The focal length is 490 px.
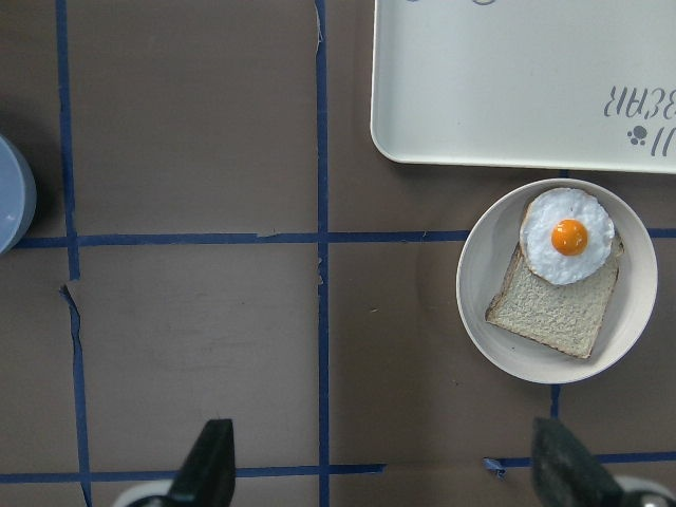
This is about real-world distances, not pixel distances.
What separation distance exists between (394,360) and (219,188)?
248 millimetres

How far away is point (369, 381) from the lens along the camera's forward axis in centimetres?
51.6

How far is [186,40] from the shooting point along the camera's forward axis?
44.8 cm

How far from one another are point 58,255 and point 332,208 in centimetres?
26.9

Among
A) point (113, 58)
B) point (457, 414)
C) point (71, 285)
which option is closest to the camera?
point (113, 58)

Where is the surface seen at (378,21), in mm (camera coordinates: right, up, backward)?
(28, 210, -443)

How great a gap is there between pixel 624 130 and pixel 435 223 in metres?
0.204

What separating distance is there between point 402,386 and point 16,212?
16.16 inches

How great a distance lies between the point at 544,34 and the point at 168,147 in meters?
0.367

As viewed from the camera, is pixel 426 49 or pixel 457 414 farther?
pixel 457 414

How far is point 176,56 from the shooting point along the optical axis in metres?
0.450

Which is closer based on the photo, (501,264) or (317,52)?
(317,52)

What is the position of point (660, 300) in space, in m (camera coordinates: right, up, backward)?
(0.332, -0.048, -0.520)

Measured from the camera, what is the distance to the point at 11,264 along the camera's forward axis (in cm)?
47.6

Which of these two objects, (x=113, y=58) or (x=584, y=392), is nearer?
(x=113, y=58)

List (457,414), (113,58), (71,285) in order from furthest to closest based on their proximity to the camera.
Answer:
(457,414)
(71,285)
(113,58)

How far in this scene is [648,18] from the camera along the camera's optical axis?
460mm

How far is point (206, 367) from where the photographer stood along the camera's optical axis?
1.653ft

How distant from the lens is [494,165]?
468 mm

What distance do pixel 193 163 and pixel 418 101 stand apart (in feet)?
0.723

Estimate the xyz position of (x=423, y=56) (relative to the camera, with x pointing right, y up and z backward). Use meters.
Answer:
(0.070, 0.184, -0.457)

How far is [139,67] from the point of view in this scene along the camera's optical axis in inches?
17.72

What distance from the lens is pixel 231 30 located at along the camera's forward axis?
44.8 cm
